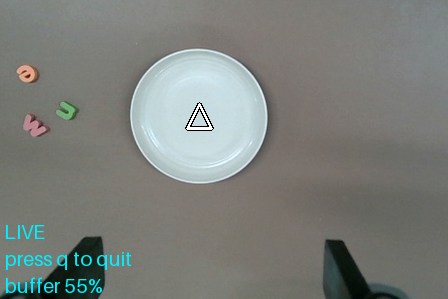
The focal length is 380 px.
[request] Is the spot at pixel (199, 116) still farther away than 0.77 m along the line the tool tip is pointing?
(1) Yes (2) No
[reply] 2
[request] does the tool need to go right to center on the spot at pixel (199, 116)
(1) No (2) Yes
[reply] 1
